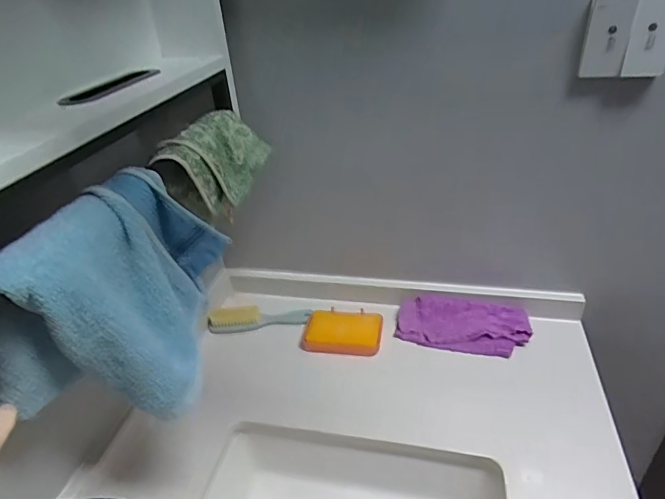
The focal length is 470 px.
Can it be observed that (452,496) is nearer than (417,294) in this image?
Yes

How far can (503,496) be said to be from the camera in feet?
1.800

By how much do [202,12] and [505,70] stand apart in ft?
1.221

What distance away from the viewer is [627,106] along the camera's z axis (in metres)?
0.546

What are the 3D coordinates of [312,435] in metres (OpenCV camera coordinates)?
(-0.026, 0.238, 0.595)

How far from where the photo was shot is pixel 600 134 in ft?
1.903

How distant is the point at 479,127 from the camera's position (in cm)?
56.5

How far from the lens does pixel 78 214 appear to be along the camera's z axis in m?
0.366

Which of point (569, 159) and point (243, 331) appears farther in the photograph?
point (243, 331)

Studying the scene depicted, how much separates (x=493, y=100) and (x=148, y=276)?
1.641 feet

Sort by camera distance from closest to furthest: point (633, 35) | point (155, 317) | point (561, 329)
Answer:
point (155, 317) → point (633, 35) → point (561, 329)

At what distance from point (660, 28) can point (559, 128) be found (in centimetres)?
13.3

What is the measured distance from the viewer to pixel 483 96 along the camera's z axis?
61.9 centimetres

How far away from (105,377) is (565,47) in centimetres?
60.1

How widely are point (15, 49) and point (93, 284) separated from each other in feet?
0.796

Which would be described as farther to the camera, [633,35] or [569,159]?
[569,159]

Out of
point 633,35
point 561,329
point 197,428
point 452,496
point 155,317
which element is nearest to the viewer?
point 155,317

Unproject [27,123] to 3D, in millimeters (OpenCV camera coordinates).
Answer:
(-249, -103, 380)

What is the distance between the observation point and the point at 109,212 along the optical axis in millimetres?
379

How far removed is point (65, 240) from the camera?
13.46 inches

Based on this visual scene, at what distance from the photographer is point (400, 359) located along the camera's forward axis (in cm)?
67.3

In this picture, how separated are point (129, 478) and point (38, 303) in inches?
12.79

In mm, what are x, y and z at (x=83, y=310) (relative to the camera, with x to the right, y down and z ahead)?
(-182, 45, 340)
